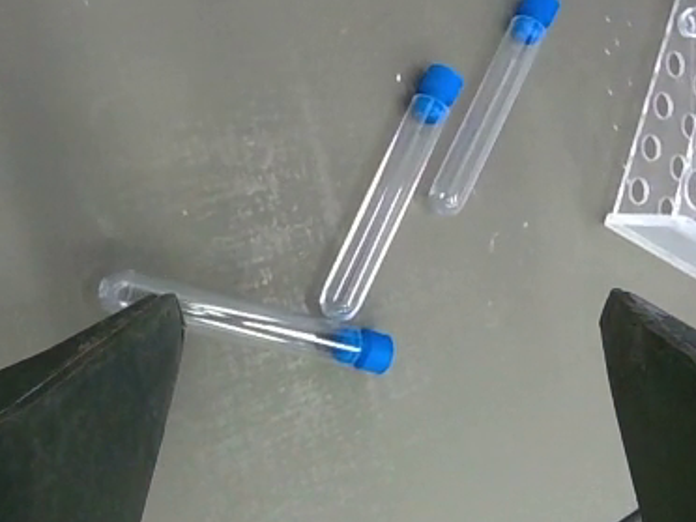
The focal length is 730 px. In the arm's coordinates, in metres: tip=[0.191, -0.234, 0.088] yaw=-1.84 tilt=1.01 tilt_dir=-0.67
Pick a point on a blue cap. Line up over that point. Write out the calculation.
Blue cap: at (537, 6)
Spot straight below the gripper: (253, 289)
Gap right in the picture ≈ 0.098 m
Gap up in the picture ≈ 0.096 m
Picture right, in the arm's axes = (cos(yaw), sin(yaw)) = (cos(-1.84), sin(-1.84)) = (-0.266, -0.964)
Picture up, in the arm's axes = (-sin(yaw), cos(yaw)) = (0.964, -0.266)
Move = gap right × picture right + gap up × picture up = 0.098 × (-0.266, -0.964) + 0.096 × (0.964, -0.266) = (0.066, -0.120) m
Target = tip + move = (0.191, -0.234) + (0.066, -0.120) = (0.257, -0.354) m
Length of the move = √(0.066² + (-0.120)²) = 0.137 m
Lined up to begin with (within 0.02 m)? 0.137 ≥ 0.02, so no
